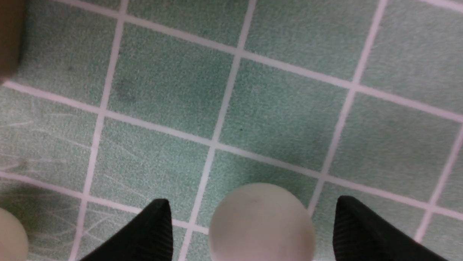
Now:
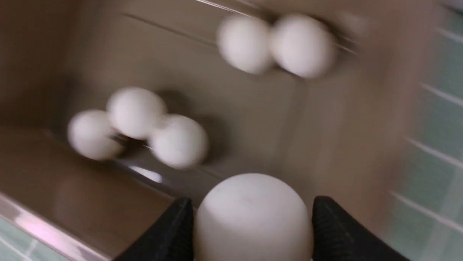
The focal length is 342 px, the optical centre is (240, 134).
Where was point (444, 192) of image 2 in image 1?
out of view
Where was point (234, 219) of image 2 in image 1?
moved
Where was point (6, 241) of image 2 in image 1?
out of view
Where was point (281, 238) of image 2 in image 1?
moved
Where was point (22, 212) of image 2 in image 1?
out of view
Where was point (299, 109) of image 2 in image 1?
out of view
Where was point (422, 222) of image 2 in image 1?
[286, 6]
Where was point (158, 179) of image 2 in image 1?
out of view
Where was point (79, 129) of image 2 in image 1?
out of view
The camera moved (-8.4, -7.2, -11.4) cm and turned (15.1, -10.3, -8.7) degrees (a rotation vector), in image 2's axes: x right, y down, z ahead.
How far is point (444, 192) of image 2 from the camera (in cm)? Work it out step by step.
Match in image 1: out of view, so can't triangulate
Depth ≈ 24.4 cm
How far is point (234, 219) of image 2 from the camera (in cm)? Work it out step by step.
Match in image 1: it moved, so can't triangulate
Depth ≈ 9.2 cm
